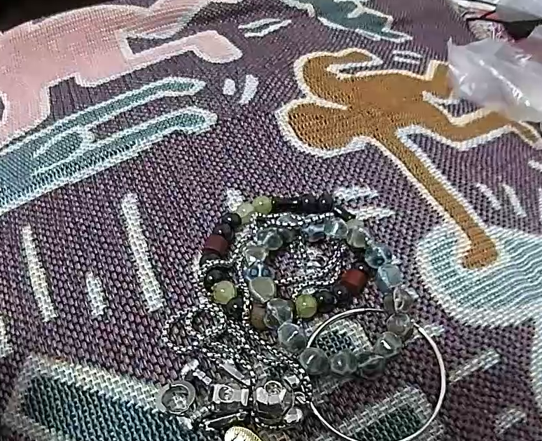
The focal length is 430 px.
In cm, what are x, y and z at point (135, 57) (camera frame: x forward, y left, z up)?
(28.0, 9.3, 12.0)

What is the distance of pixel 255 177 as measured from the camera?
0.641 feet

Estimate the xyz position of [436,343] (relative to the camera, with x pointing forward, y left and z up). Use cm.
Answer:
(14.3, -6.0, -4.3)

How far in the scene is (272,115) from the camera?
22.6 centimetres

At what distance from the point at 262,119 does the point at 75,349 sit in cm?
14.4

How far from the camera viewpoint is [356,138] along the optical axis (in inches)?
8.68

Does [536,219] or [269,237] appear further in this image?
[536,219]

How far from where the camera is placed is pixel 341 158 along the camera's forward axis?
0.208m

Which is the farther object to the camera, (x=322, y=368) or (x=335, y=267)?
(x=335, y=267)

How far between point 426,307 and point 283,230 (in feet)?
0.205

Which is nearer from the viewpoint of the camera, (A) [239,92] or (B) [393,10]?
(A) [239,92]

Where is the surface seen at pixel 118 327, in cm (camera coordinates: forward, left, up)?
(14.2, 5.4, -3.5)

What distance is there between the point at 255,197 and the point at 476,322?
0.102 metres

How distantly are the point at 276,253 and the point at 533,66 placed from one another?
0.770 feet

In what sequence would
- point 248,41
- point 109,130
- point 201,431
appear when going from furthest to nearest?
point 248,41, point 109,130, point 201,431

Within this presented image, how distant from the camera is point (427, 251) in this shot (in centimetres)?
17.2

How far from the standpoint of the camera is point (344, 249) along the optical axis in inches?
6.58

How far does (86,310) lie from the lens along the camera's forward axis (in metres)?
0.146

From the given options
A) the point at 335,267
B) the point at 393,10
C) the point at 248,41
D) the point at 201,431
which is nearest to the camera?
the point at 201,431

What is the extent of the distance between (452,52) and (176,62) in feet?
0.563

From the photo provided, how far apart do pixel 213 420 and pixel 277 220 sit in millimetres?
83

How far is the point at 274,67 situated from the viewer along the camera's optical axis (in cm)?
26.8

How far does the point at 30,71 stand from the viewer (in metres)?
0.263
